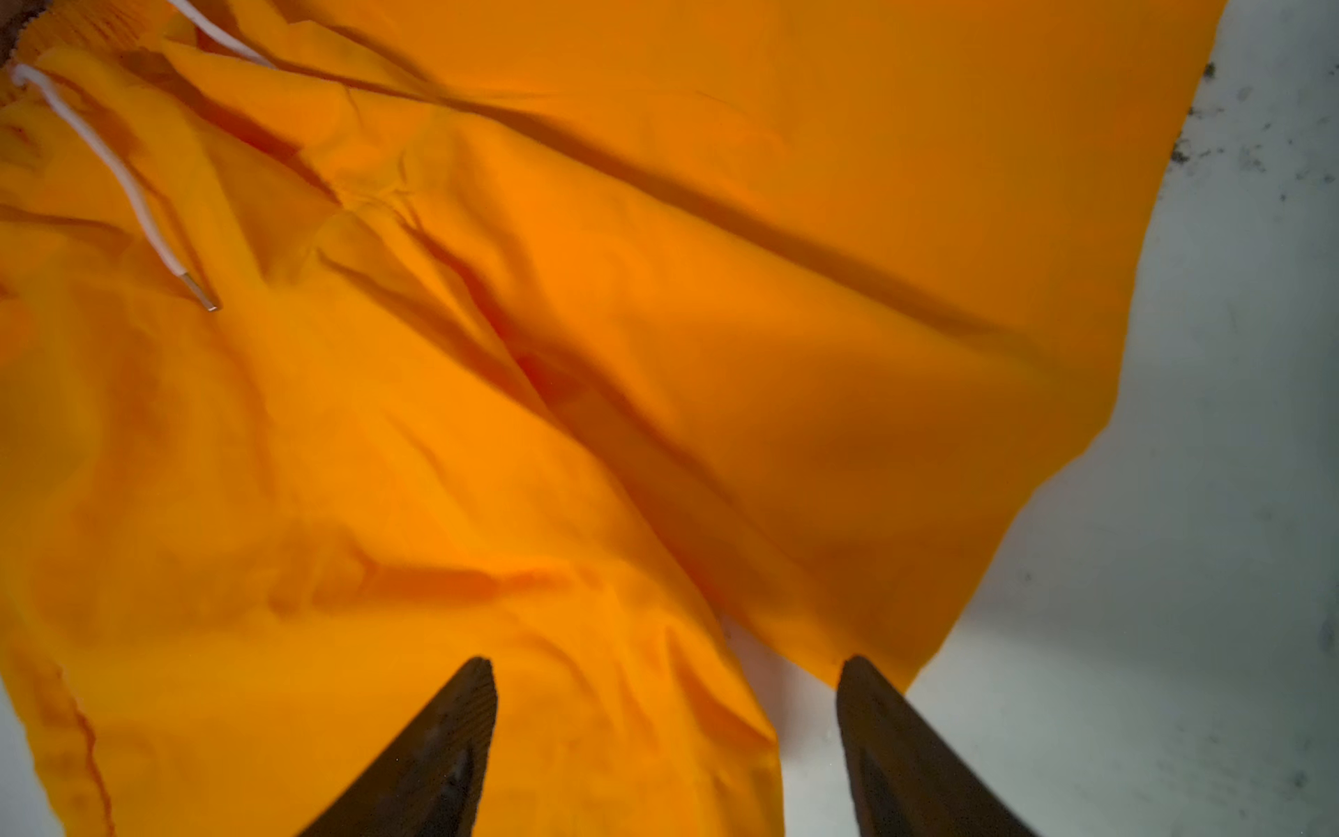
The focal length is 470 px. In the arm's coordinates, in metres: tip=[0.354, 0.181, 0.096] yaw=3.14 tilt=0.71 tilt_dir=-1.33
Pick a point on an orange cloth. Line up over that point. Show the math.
Orange cloth: pixel (671, 286)
Where the gripper would land: (696, 625)
Offset right in the picture ≈ -0.007 m
Offset up in the picture ≈ 0.107 m
Picture right, in the arm's axes = (cos(yaw), sin(yaw)) = (cos(3.14), sin(3.14)) = (-1.000, 0.002)
Picture up, in the arm's axes = (-sin(yaw), cos(yaw)) = (-0.002, -1.000)
Move = offset right × picture right + offset up × picture up = -0.007 × (-1.000, 0.002) + 0.107 × (-0.002, -1.000) = (0.007, -0.107) m
New position = tip + move = (0.354, 0.181) + (0.007, -0.107) = (0.361, 0.074) m
Length of the move = √(0.007² + (-0.107)²) = 0.107 m
Lined up already (within 0.02 m)? 0.107 ≥ 0.02, so no
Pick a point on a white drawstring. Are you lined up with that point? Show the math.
White drawstring: pixel (160, 248)
Where the gripper would land: (696, 625)
Offset right in the picture ≈ -0.236 m
Offset up in the picture ≈ 0.142 m
Picture right, in the arm's axes = (cos(yaw), sin(yaw)) = (cos(3.14), sin(3.14)) = (-1.000, 0.002)
Picture up, in the arm's axes = (-sin(yaw), cos(yaw)) = (-0.002, -1.000)
Move = offset right × picture right + offset up × picture up = -0.236 × (-1.000, 0.002) + 0.142 × (-0.002, -1.000) = (0.236, -0.142) m
New position = tip + move = (0.354, 0.181) + (0.236, -0.142) = (0.590, 0.039) m
Length of the move = √(0.236² + (-0.142)²) = 0.275 m
Lined up (within 0.02 m)? 0.275 ≥ 0.02, so no
